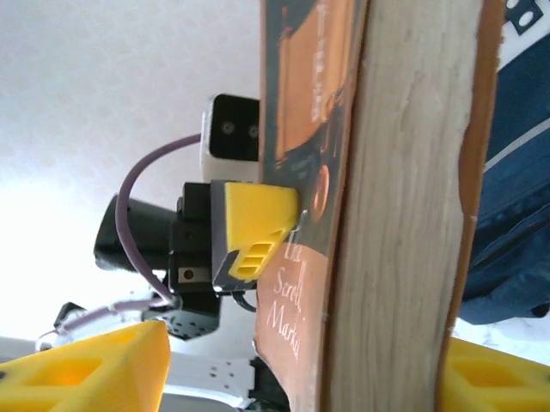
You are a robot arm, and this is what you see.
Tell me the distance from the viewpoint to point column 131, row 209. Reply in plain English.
Point column 131, row 209 lies at roughly 10.4 inches from the camera.
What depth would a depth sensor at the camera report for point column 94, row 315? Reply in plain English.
Along the camera's viewing axis, point column 94, row 315 is 15.6 inches out.
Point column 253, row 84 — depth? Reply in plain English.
The z-distance from the camera to point column 253, row 84 is 30.4 inches.
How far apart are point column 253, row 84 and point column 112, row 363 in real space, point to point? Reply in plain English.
Measured in 3D, the distance from point column 253, row 84 to point column 112, row 363 is 30.3 inches.
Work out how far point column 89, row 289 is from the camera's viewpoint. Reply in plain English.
The camera sees point column 89, row 289 at a depth of 29.7 inches.
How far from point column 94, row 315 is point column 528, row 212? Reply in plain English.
Taking depth into account, point column 528, row 212 and point column 94, row 315 are 18.1 inches apart.
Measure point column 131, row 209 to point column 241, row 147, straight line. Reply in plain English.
The real-world distance between point column 131, row 209 and point column 241, row 147 is approximately 4.3 inches.
